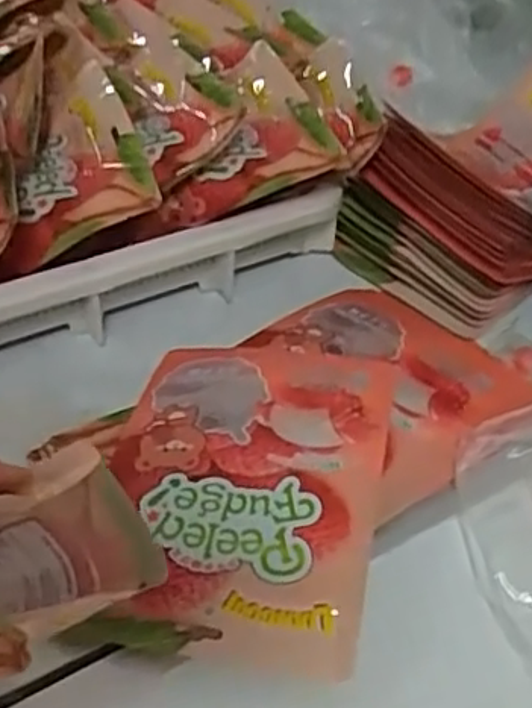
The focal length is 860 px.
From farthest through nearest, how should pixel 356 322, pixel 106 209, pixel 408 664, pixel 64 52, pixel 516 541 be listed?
pixel 64 52 > pixel 356 322 > pixel 106 209 > pixel 516 541 > pixel 408 664

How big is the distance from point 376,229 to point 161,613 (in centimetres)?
33.7

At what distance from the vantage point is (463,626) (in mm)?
441

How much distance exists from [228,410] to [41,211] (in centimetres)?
17.6

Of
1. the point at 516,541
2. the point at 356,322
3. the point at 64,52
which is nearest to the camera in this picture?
the point at 516,541

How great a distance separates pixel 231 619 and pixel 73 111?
0.384 metres

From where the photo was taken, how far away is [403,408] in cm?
53.9

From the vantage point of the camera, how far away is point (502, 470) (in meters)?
0.522

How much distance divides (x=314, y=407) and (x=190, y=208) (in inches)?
6.64

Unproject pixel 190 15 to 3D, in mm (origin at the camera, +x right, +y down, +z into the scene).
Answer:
(-67, -300, 778)

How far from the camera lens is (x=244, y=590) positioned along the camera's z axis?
447 mm

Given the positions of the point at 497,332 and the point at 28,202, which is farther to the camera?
the point at 497,332

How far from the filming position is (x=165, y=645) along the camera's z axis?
1.417ft

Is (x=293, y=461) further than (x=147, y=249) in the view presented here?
No

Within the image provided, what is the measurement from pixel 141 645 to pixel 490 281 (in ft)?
1.101

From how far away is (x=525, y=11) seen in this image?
3.209 ft

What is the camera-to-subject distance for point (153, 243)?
586 millimetres

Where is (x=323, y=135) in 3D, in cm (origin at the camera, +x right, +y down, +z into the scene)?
(4.2, -15.6, 62.1)

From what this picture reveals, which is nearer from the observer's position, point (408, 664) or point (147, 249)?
point (408, 664)

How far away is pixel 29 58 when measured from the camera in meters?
0.669

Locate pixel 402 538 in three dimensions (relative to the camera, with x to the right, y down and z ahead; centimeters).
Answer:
(7.8, 10.6, 48.4)

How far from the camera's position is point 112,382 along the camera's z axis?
1.992ft

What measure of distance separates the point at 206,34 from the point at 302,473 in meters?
0.424
